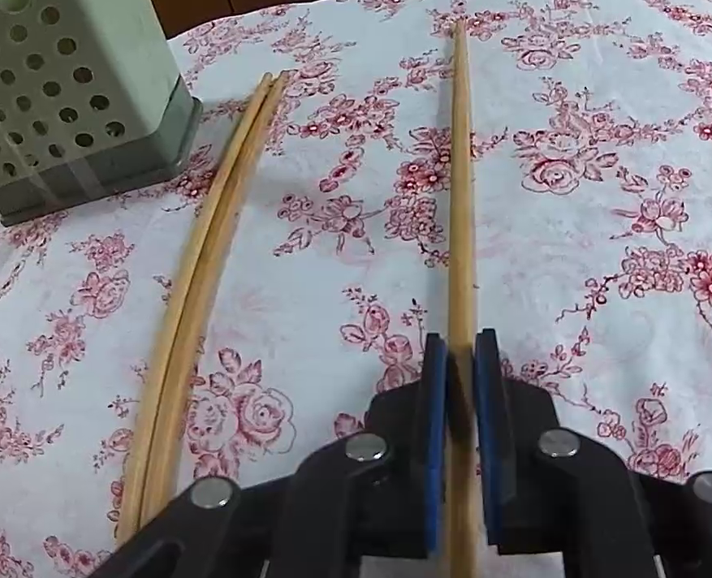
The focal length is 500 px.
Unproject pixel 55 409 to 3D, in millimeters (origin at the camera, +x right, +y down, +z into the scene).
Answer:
(-110, 46, 153)

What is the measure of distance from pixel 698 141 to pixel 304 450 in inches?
7.02

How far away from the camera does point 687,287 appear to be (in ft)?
0.407

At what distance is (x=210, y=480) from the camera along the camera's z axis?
7.8 centimetres

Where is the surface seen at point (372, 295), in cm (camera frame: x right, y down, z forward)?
(0.5, 0.2, 15.0)

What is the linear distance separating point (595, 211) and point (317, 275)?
9.3cm

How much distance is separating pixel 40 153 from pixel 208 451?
0.158m

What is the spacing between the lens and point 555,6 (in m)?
0.228

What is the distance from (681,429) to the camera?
10.4 cm

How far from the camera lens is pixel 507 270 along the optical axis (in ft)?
0.472

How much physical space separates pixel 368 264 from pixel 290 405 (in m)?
0.051

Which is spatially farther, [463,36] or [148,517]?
[463,36]

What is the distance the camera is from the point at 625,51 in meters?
0.195

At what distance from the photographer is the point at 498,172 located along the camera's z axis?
16.7 centimetres

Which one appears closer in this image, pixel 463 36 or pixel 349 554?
pixel 349 554

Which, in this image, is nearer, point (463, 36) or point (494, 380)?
point (494, 380)

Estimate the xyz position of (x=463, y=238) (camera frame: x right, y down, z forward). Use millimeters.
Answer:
(33, -16, 151)

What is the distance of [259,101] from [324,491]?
7.48 inches

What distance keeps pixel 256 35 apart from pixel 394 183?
16.4 cm

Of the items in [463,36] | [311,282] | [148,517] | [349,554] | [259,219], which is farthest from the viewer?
[463,36]

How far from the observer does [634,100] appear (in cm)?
17.4

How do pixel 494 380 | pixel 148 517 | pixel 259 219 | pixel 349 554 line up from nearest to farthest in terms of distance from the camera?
pixel 349 554
pixel 494 380
pixel 148 517
pixel 259 219

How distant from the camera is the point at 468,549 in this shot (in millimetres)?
104
